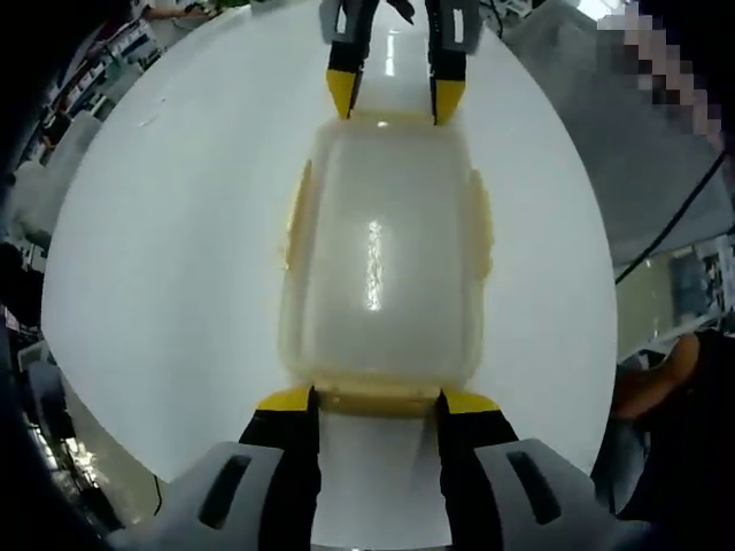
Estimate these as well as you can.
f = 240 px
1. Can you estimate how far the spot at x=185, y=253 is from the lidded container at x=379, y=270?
15.1 centimetres
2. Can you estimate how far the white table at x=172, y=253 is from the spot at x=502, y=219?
25.2 centimetres
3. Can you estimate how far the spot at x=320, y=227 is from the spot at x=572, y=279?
18.3 centimetres
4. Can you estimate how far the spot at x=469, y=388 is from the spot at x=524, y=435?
6.2 centimetres
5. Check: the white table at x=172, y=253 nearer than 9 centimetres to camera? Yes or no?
no
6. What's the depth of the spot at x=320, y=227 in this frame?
14.6 centimetres
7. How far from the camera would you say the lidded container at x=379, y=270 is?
13.9 centimetres
